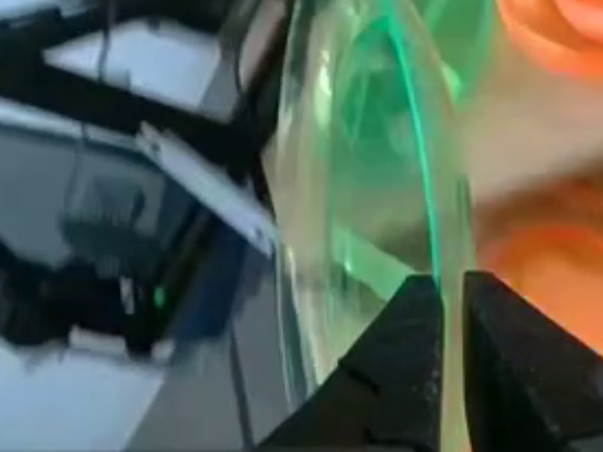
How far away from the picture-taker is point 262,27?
0.69 meters

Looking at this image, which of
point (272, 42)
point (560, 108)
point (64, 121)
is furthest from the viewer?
point (272, 42)

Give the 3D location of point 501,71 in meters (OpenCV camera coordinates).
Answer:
(0.088, -0.068, 0.302)

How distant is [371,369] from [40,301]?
0.70 m

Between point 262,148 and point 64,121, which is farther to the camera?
point 262,148

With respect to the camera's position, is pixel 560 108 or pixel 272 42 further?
pixel 272 42

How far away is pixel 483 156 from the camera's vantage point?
0.988ft

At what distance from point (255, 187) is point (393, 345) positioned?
0.57 meters

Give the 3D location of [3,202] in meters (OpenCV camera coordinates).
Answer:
(-0.691, -0.057, 1.756)

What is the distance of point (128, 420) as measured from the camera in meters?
3.39

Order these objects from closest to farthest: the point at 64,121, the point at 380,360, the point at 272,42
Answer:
the point at 380,360, the point at 64,121, the point at 272,42

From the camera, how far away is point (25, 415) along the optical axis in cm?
323.3

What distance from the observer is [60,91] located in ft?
1.91

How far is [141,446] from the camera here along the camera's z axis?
3.20 m

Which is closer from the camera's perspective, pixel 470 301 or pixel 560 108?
pixel 470 301

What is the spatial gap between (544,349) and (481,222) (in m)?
0.29

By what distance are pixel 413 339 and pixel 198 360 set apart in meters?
1.75

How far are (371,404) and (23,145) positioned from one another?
1.87m

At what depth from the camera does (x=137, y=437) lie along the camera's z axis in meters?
3.26

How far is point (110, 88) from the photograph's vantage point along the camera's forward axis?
1.955 ft

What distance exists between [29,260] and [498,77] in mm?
569

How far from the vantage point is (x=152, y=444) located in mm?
3070

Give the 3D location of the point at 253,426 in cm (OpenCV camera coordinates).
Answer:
(-14.2, 62.6, 230.0)
